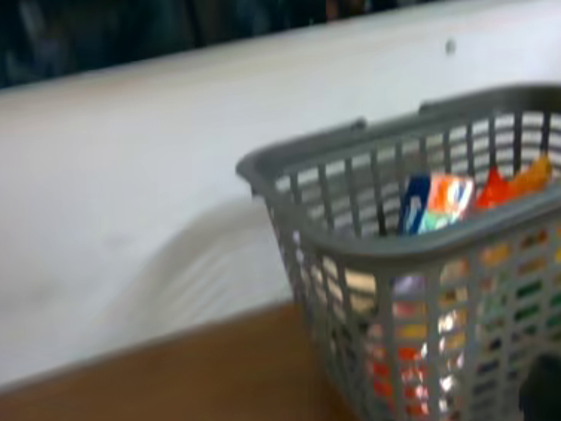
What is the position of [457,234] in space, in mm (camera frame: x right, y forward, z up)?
(113, 307, -15)

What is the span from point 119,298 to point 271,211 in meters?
0.343

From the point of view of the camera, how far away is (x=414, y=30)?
0.683m

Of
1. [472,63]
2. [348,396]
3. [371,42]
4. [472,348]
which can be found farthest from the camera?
[472,63]

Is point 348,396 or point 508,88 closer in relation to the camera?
point 348,396

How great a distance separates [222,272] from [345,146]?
0.905ft

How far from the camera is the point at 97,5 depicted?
1.948 feet

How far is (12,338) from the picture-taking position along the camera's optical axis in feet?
2.173

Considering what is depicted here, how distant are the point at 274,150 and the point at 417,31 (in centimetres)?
30.2

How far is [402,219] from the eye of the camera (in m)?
0.563

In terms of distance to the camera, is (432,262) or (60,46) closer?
(432,262)

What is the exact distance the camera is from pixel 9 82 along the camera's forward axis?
1.949 feet

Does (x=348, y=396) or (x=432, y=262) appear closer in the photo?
(x=432, y=262)

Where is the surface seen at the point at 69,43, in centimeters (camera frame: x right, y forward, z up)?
(-26.3, 59.9, 20.8)

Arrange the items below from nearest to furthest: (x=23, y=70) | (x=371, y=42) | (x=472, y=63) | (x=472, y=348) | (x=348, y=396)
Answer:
(x=472, y=348) → (x=348, y=396) → (x=23, y=70) → (x=371, y=42) → (x=472, y=63)

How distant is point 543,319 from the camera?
0.406 metres

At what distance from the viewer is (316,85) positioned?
67.0 centimetres

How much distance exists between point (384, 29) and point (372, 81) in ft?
0.235

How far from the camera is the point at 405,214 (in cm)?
55.9

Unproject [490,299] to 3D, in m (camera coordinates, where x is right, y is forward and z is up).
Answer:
(0.160, 0.368, -0.068)

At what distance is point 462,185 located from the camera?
55.0 centimetres

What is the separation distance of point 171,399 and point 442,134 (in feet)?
1.584

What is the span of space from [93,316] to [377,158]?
451mm
